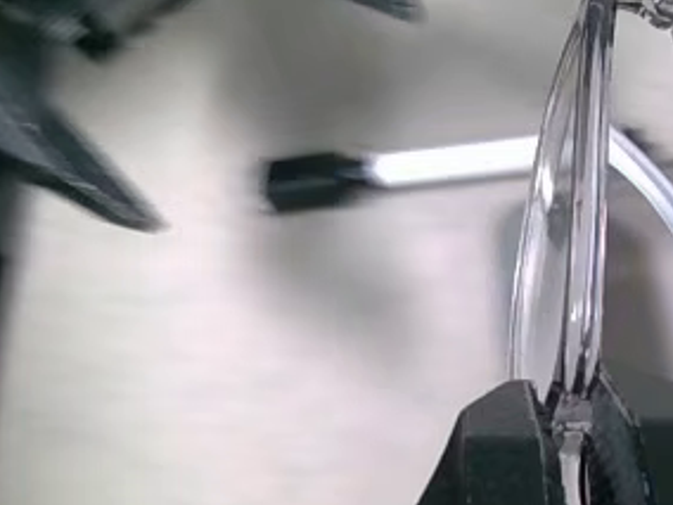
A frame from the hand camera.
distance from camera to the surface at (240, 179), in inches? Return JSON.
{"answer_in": 11.5}

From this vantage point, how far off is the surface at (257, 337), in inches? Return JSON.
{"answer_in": 10.0}

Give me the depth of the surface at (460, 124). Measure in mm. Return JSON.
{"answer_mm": 270}

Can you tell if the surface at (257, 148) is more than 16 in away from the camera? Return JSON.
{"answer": false}

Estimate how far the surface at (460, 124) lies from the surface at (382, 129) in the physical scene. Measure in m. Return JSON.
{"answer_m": 0.024}

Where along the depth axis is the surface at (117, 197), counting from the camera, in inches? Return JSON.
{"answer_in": 7.7}

